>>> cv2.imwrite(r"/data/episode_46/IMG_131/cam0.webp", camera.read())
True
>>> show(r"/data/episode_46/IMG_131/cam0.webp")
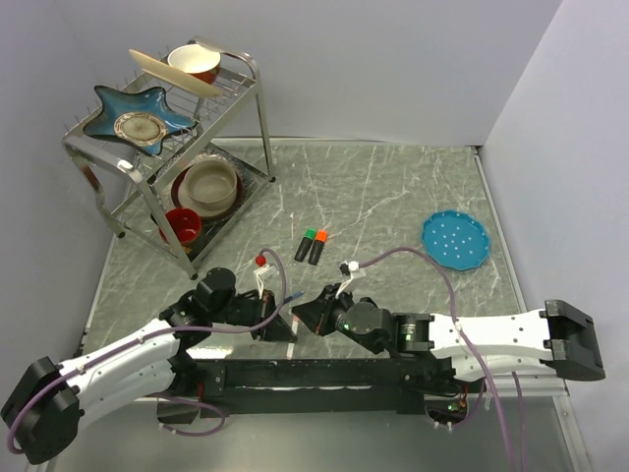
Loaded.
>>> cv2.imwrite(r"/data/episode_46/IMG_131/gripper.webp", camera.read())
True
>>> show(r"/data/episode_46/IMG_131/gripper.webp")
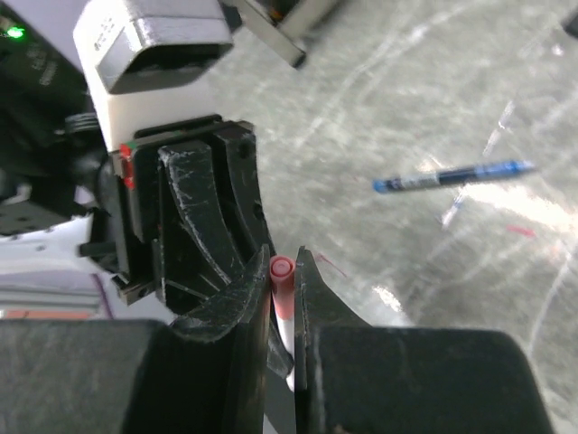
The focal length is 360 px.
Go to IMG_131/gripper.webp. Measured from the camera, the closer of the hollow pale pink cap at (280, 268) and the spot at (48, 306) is the hollow pale pink cap at (280, 268).
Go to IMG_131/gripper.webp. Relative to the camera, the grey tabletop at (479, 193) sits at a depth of 26.0 cm.
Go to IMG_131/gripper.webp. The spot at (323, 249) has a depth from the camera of 34.6 cm.
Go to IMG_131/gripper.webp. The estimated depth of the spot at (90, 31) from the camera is 12.3 cm.
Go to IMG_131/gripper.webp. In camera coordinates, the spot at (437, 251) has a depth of 27.0 cm.
